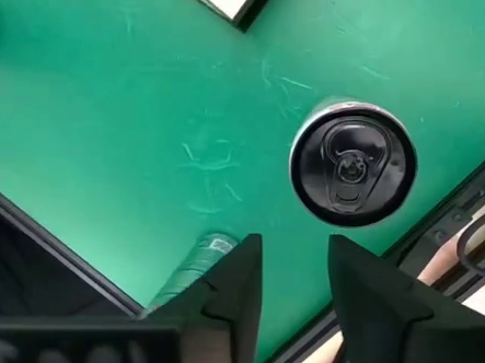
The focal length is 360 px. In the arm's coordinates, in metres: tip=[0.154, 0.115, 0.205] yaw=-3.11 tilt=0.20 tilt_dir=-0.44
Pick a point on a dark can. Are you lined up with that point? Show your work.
Dark can: at (353, 159)
Where the gripper would land: (310, 196)
Gap right in the picture: about 0.019 m
Gap up in the picture: about 0.018 m
Picture right, in the arm's axes = (cos(yaw), sin(yaw)) = (cos(-3.11), sin(-3.11)) = (-1.000, -0.032)
Picture up, in the arm's axes = (-sin(yaw), cos(yaw)) = (0.032, -1.000)
Move = gap right * picture right + gap up * picture up = 0.019 * (-1.000, -0.032) + 0.018 * (0.032, -1.000) = (-0.018, -0.019) m
New position = tip + move = (0.154, 0.115) + (-0.018, -0.019) = (0.136, 0.096) m
Distance to move = sqrt((-0.018)^2 + (-0.019)^2) = 0.026 m
Lined up (within 0.02 m)? 0.026 >= 0.02, so no
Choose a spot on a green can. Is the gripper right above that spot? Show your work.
Green can: at (214, 245)
Where the gripper would land: (310, 196)
Gap right in the picture: about -0.091 m
Gap up in the picture: about -0.087 m
Picture right, in the arm's axes = (cos(yaw), sin(yaw)) = (cos(-3.11), sin(-3.11)) = (-1.000, -0.032)
Picture up, in the arm's axes = (-sin(yaw), cos(yaw)) = (0.032, -1.000)
Move = gap right * picture right + gap up * picture up = -0.091 * (-1.000, -0.032) + (-0.087) * (0.032, -1.000) = (0.088, 0.090) m
New position = tip + move = (0.154, 0.115) + (0.088, 0.090) = (0.242, 0.205) m
Distance to move = sqrt(0.088^2 + 0.090^2) = 0.126 m
Lined up (within 0.02 m)? 0.126 >= 0.02, so no
